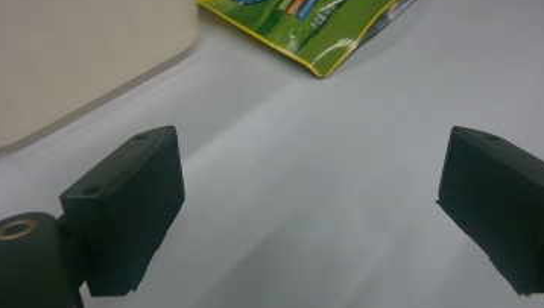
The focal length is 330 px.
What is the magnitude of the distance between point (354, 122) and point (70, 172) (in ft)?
0.435

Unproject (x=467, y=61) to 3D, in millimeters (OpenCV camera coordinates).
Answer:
(118, -56, 193)

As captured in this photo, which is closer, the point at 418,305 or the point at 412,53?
the point at 418,305

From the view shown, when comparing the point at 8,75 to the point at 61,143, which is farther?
the point at 61,143

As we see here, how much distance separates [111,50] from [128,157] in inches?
3.68

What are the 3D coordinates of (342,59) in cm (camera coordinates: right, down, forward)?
(4.0, -5.3, 18.3)

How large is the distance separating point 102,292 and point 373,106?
143mm

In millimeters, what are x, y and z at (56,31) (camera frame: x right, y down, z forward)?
(-83, -47, 132)

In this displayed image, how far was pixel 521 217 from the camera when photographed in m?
0.060

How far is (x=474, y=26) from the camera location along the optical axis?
0.705ft

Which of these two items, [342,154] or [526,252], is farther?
[342,154]

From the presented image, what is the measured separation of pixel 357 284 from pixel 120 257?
8.1 cm

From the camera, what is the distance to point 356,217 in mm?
133

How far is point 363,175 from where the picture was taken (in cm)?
14.5

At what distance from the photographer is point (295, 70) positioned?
0.188 metres

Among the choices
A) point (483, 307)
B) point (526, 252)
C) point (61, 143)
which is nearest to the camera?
point (526, 252)

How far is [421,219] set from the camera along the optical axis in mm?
132

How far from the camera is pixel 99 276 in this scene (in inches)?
2.86

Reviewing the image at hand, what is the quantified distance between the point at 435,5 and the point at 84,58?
0.224 m

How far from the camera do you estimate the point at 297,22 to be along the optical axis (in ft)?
0.621

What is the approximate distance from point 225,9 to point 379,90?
0.347 ft

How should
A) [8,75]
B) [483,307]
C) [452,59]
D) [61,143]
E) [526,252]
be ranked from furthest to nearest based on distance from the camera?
1. [452,59]
2. [61,143]
3. [8,75]
4. [483,307]
5. [526,252]

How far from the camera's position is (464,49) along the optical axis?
0.200 meters
